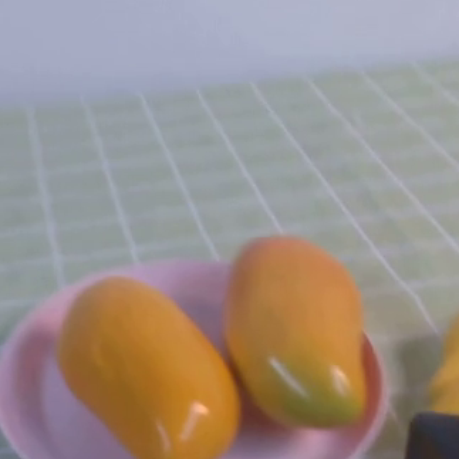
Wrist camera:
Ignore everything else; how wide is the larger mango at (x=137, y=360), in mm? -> Approx. 60 millimetres.
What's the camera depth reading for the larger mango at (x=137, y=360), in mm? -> Approx. 368 millimetres.
